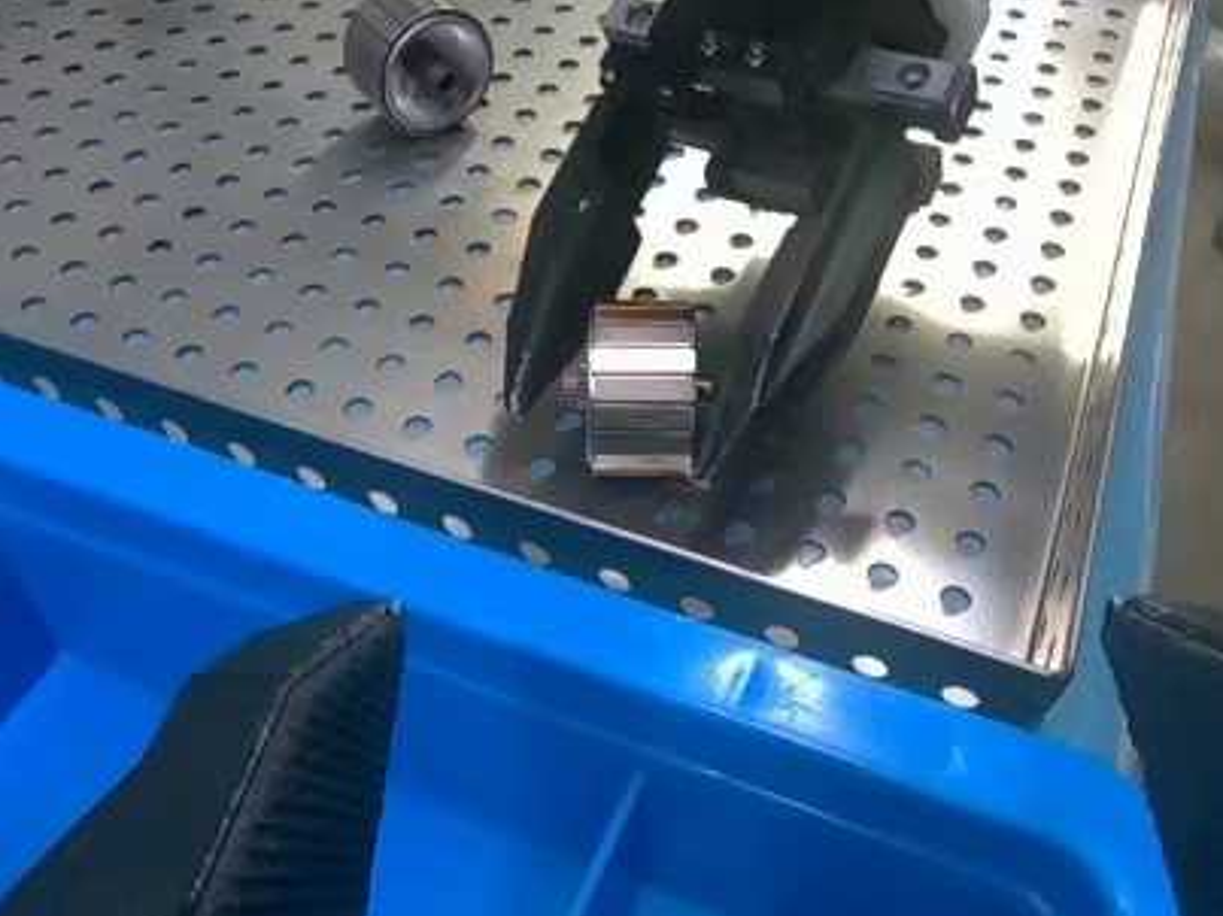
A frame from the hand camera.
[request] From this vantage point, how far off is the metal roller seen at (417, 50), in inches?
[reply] 12.6
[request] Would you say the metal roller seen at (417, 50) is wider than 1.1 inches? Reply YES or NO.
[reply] YES
